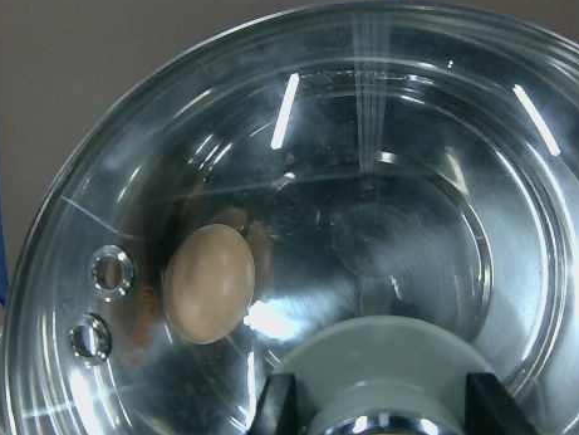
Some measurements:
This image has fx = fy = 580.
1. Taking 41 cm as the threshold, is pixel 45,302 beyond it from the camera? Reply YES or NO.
NO.
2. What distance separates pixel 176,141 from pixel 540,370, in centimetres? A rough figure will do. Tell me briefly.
Roughly 20 cm in a straight line.
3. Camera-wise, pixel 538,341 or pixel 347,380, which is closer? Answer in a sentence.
Pixel 347,380 is closest.
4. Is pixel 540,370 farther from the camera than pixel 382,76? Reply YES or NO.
YES.
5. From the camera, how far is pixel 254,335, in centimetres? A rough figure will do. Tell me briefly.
Around 30 cm.
